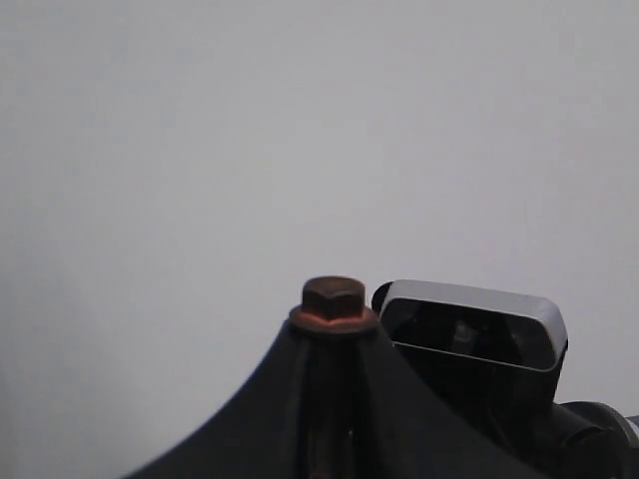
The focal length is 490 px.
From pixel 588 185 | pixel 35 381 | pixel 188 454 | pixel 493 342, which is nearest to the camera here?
pixel 188 454

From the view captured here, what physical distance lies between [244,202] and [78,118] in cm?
24.5

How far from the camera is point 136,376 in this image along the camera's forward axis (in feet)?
2.127

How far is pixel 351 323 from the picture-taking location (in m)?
0.106

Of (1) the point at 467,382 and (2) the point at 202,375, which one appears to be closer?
(1) the point at 467,382

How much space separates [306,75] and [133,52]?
0.224 m

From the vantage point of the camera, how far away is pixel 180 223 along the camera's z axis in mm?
632

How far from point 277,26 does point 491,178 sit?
0.319 meters

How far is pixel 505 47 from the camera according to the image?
0.577 m

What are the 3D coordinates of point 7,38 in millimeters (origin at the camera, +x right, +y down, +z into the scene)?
(-411, -236, 653)

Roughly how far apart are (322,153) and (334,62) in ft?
0.365

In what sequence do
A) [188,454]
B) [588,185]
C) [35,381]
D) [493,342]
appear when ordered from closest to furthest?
[188,454] < [493,342] < [588,185] < [35,381]

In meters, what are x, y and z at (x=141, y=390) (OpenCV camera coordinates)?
(-0.234, 0.226, 0.648)

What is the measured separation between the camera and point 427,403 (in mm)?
79

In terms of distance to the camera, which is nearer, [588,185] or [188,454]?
[188,454]

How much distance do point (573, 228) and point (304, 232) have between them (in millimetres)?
314

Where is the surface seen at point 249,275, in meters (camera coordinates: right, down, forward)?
(-0.090, 0.073, 0.622)

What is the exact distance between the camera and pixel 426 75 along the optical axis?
23.25 inches

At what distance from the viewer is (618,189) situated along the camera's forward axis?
22.00 inches

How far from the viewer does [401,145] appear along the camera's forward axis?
1.951 feet

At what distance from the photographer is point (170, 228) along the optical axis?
634 millimetres

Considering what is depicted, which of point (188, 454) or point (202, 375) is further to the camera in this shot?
point (202, 375)

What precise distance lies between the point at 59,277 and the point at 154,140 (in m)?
0.223
